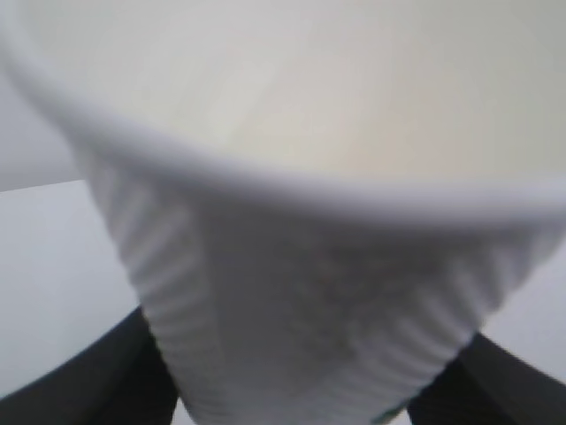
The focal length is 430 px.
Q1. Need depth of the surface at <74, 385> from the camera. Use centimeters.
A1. approximately 7.0cm

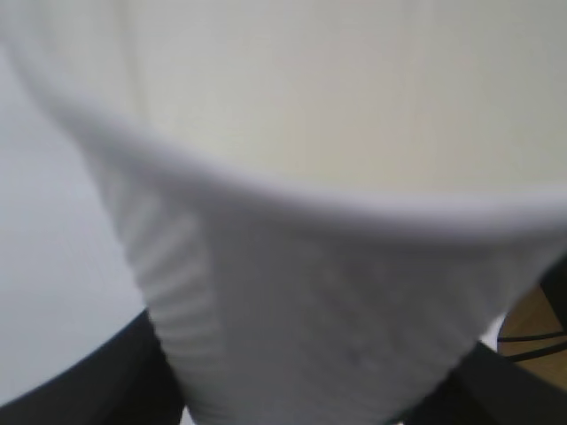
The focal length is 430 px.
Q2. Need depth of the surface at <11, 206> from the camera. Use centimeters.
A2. approximately 32.5cm

